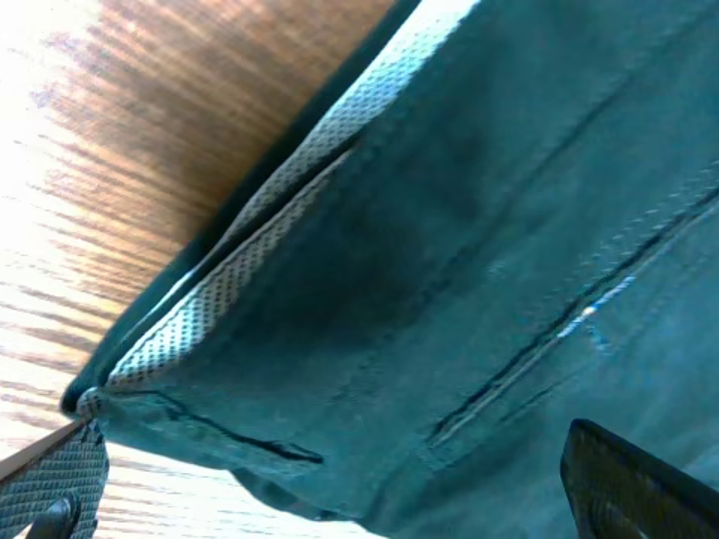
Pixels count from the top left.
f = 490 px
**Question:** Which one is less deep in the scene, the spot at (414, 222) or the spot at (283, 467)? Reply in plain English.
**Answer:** Comparing the spot at (414, 222) and the spot at (283, 467), the smaller distance from the camera belongs to the spot at (414, 222).

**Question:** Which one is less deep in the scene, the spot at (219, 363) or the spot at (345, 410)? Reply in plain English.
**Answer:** Comparing the spot at (219, 363) and the spot at (345, 410), the smaller distance from the camera belongs to the spot at (219, 363).

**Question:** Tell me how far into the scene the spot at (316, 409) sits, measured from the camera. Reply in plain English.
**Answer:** The image puts the spot at (316, 409) at a depth of 13.2cm.

